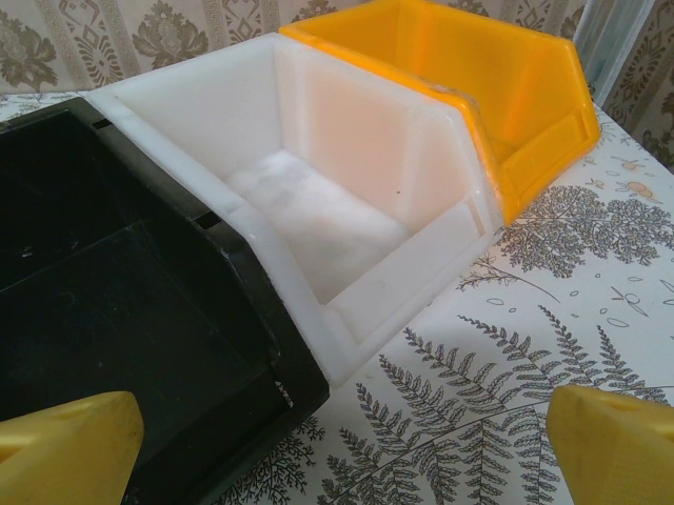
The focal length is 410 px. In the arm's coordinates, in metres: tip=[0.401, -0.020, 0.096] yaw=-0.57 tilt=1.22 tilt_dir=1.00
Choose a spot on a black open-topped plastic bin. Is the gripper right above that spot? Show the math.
Black open-topped plastic bin: at (134, 294)
Where the gripper would land: (345, 503)
Offset right in the image ≈ -0.110 m
Offset up in the image ≈ 0.097 m
Image right, in the arm's axes = (cos(yaw), sin(yaw)) = (cos(-0.57), sin(-0.57)) = (0.842, -0.540)
Image up, in the arm's axes = (-sin(yaw), cos(yaw)) = (0.540, 0.842)
Move = offset right × image right + offset up × image up = -0.110 × (0.842, -0.540) + 0.097 × (0.540, 0.842) = (-0.040, 0.141) m
Target = tip + move = (0.401, -0.020) + (-0.040, 0.141) = (0.361, 0.121) m
Length of the move = √((-0.040)² + 0.141²) = 0.147 m
Lined up (within 0.02 m)? 0.147 ≥ 0.02, so no
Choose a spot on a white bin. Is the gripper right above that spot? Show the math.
White bin: at (348, 176)
Where the gripper would land: (345, 503)
Offset right in the image ≈ 0.005 m
Offset up in the image ≈ 0.183 m
Image right, in the arm's axes = (cos(yaw), sin(yaw)) = (cos(-0.57), sin(-0.57)) = (0.842, -0.540)
Image up, in the arm's axes = (-sin(yaw), cos(yaw)) = (0.540, 0.842)
Move = offset right × image right + offset up × image up = 0.005 × (0.842, -0.540) + 0.183 × (0.540, 0.842) = (0.103, 0.151) m
Target = tip + move = (0.401, -0.020) + (0.103, 0.151) = (0.504, 0.131) m
Length of the move = √(0.103² + 0.151²) = 0.183 m
Lined up (within 0.02 m)? 0.183 ≥ 0.02, so no
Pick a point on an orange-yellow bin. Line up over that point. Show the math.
Orange-yellow bin: at (513, 79)
Where the gripper would land: (345, 503)
Offset right in the image ≈ 0.119 m
Offset up in the image ≈ 0.240 m
Image right, in the arm's axes = (cos(yaw), sin(yaw)) = (cos(-0.57), sin(-0.57)) = (0.842, -0.540)
Image up, in the arm's axes = (-sin(yaw), cos(yaw)) = (0.540, 0.842)
Move = offset right × image right + offset up × image up = 0.119 × (0.842, -0.540) + 0.240 × (0.540, 0.842) = (0.230, 0.138) m
Target = tip + move = (0.401, -0.020) + (0.230, 0.138) = (0.631, 0.118) m
Length of the move = √(0.230² + 0.138²) = 0.268 m
Lined up before the move (within 0.02 m)? 0.268 ≥ 0.02, so no
